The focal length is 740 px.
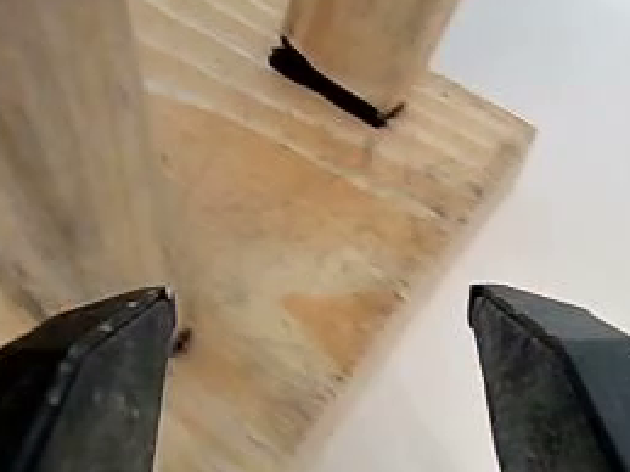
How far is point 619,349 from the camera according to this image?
2.84 inches

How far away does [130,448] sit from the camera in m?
0.084

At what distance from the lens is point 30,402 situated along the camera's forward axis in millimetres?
66

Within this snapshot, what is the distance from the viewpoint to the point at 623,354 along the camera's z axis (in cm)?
7.1

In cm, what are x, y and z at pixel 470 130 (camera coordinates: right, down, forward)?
(4.3, -2.9, 20.7)

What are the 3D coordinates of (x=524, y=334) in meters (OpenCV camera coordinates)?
(0.023, 0.011, 0.081)

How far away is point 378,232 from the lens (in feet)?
0.599

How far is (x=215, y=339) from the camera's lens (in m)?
0.159

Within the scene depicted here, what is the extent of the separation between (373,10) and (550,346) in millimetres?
124

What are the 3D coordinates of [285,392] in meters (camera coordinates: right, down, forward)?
(-0.006, 0.033, 0.154)

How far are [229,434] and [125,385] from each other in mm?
69

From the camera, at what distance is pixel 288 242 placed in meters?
0.178

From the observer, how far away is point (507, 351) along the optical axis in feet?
0.288

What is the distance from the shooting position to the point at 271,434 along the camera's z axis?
0.148 metres
